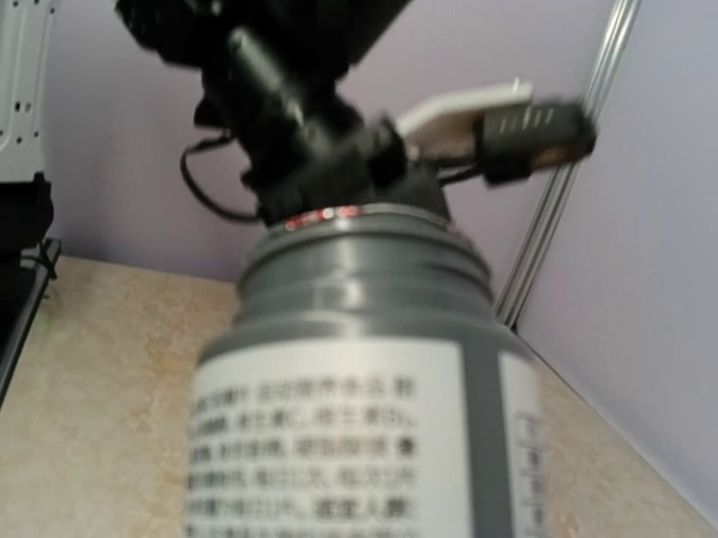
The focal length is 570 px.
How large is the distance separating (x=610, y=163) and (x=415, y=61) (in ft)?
1.142

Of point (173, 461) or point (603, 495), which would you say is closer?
point (173, 461)

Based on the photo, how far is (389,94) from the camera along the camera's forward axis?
0.794 m

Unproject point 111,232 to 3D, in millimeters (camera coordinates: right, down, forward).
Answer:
(-332, -51, 750)

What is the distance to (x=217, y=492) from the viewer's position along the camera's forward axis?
6.4 centimetres

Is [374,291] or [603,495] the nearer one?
[374,291]

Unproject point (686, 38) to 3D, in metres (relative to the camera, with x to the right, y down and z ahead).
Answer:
(0.485, -0.337, 0.730)

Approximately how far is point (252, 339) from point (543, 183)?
3.120ft

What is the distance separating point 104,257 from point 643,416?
30.42 inches

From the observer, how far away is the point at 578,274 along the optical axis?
0.882 m

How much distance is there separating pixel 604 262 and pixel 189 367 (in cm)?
62.2

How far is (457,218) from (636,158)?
0.295m

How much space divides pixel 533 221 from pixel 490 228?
0.273 ft

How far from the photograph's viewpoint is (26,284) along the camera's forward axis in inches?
22.90

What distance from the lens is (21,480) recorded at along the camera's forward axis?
1.159 feet

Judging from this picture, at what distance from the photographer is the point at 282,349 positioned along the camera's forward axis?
6.5 cm

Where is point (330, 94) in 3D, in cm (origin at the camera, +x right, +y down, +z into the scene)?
(-1.1, -8.0, 25.6)

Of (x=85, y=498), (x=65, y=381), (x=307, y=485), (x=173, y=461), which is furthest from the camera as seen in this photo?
(x=65, y=381)

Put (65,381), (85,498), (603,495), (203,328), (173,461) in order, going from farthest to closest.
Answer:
1. (203,328)
2. (603,495)
3. (65,381)
4. (173,461)
5. (85,498)

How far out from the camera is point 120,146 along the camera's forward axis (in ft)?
2.322

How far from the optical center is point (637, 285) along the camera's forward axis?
76.6 cm

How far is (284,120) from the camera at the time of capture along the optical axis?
9.70 inches

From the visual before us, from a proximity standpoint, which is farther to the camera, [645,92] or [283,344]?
[645,92]
